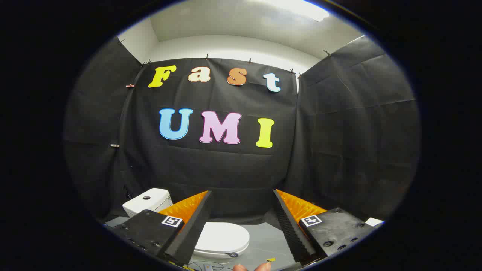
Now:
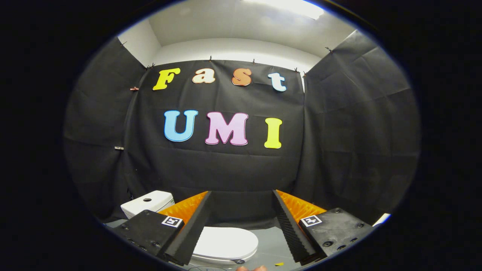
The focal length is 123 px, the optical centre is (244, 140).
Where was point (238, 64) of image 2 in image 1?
[234, 63]
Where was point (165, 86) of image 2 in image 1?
[160, 83]
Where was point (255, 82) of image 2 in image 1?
[250, 82]
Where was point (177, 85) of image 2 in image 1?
[172, 82]
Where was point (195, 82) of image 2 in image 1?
[190, 80]
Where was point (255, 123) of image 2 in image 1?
[248, 122]
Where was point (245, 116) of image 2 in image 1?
[239, 115]
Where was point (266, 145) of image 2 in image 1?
[257, 144]
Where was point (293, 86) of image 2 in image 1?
[288, 86]
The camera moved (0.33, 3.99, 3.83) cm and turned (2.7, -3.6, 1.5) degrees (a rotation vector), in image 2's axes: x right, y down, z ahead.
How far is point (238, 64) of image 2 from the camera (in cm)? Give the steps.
In image 1: (234, 63)
Lens distortion: too large to triangulate
Depth by eye ≈ 102.7 cm
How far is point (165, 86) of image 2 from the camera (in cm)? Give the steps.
In image 1: (160, 83)
Lens distortion: too large to triangulate
Depth by eye ≈ 92.3 cm
